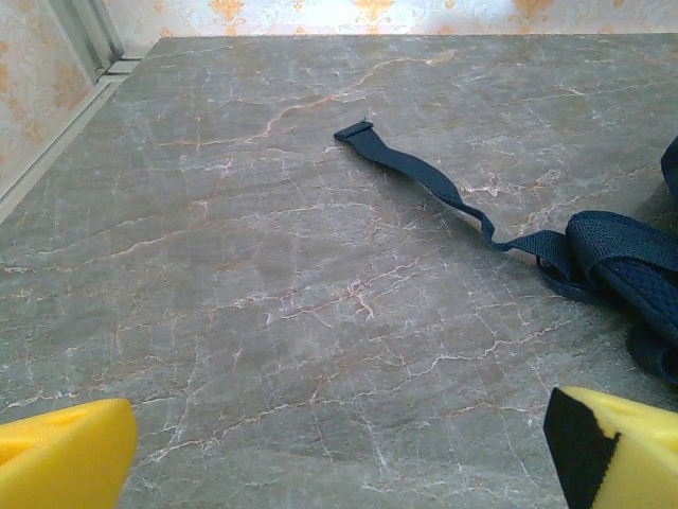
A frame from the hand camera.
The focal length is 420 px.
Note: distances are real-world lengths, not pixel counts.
straight-line distance the point at <395, 28> to the point at <214, 413>:
37.9 centimeters
camera range to the point at <291, 233>:
23.5 centimeters
the point at <300, 18>–the point at <552, 128> distance:
26.1 centimeters
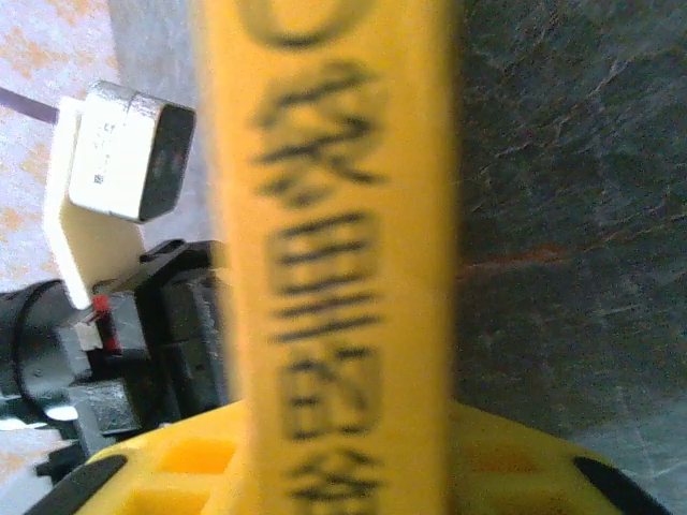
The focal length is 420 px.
straight-line distance the point at <167, 134> to the point at <531, 326>:
13.5 centimeters
camera range to the point at <569, 204>:
11.3 centimeters
the point at <569, 204>–the point at <201, 194> distance:
30.6 centimeters
